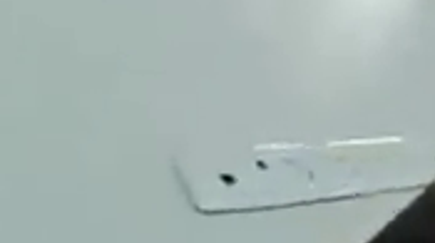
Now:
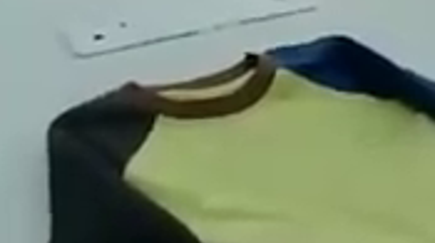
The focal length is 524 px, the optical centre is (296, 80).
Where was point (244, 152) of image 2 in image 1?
out of view
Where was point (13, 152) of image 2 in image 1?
out of view
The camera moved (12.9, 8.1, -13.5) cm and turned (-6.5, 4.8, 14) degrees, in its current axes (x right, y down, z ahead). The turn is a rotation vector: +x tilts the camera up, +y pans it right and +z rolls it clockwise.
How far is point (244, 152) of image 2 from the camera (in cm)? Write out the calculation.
Same point in image 1: out of view, so can't triangulate
Estimated depth ≈ 36.4 cm
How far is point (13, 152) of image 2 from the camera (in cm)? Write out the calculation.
Same point in image 1: out of view, so can't triangulate
Estimated depth ≈ 32.5 cm
